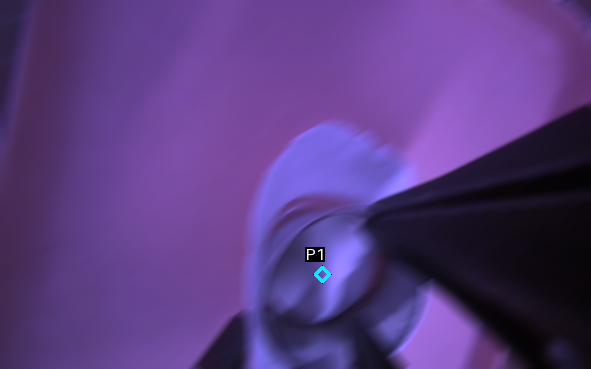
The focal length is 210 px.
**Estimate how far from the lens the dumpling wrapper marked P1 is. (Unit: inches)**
4.8in

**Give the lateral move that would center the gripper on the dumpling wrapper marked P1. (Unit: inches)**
0.6in right

